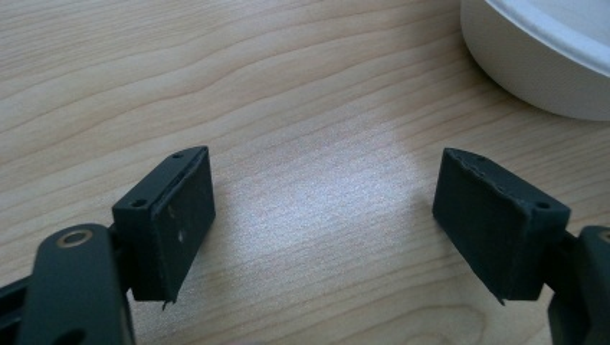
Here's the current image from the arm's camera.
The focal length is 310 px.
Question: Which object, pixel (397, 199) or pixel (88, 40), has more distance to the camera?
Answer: pixel (88, 40)

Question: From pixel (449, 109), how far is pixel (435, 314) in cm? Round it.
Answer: 8

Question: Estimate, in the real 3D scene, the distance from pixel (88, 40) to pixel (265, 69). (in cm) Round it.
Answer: 8

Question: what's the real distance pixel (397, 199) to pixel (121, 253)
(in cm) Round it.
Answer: 8

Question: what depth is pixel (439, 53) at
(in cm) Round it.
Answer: 14

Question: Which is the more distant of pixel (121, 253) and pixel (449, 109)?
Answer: pixel (449, 109)

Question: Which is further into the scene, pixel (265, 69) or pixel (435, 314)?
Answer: pixel (265, 69)

